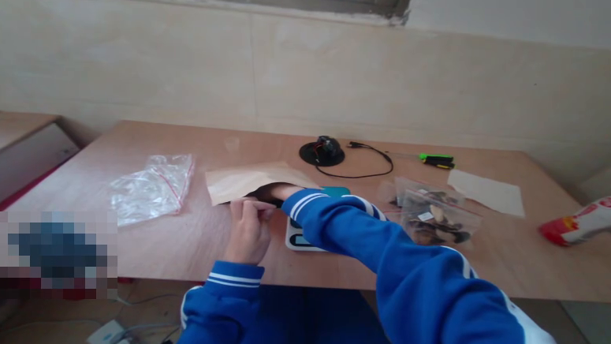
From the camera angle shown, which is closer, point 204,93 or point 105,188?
point 105,188

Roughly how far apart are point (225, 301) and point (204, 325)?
0.03 metres

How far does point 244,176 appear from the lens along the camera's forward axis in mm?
412

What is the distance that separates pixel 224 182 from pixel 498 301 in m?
0.37

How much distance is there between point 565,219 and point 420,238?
11.43 inches

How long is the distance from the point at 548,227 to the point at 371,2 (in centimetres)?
69.1

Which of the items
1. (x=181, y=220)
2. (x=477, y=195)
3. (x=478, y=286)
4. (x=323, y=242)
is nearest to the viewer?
(x=478, y=286)

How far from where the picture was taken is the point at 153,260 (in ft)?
1.40

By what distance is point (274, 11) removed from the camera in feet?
1.58

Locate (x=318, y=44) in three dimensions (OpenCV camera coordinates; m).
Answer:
(0.027, -0.364, 0.530)

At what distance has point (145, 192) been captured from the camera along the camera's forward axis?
52.3 centimetres

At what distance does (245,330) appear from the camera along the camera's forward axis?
0.31 meters

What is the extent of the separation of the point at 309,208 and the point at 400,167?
43.2 centimetres

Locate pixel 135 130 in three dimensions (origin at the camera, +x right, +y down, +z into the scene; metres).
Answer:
(-0.486, -0.158, 0.725)

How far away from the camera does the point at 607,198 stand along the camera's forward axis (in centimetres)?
42.6

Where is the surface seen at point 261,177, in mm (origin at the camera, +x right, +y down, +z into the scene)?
(-69, 10, 396)

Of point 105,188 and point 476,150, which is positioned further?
point 476,150

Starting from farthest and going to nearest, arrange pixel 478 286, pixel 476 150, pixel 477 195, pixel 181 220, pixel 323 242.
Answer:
pixel 476 150 → pixel 477 195 → pixel 181 220 → pixel 323 242 → pixel 478 286

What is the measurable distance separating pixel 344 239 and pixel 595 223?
48.4cm

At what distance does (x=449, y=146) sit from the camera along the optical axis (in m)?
0.77

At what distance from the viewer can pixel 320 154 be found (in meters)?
0.66

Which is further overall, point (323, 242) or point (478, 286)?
point (323, 242)

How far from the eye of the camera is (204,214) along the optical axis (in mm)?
503
